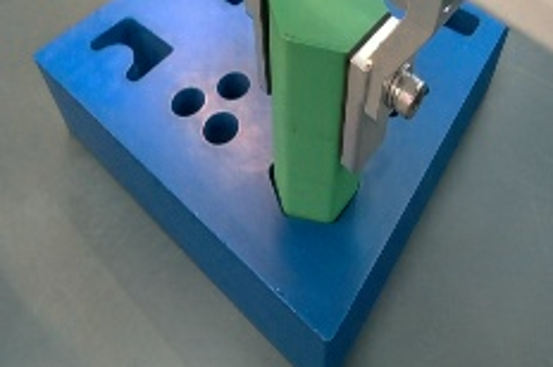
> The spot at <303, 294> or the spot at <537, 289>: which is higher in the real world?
the spot at <303, 294>
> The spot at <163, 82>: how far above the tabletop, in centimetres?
around 4.9 centimeters
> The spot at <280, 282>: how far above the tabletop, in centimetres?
around 4.8 centimeters
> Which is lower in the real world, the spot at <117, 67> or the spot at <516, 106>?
the spot at <516, 106>
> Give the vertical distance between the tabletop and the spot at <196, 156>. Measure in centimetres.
around 4.9 centimeters
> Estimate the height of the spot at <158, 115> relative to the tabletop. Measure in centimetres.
around 4.9 centimeters
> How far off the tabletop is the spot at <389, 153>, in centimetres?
around 4.7 centimeters
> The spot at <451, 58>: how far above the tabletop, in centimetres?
around 4.6 centimeters
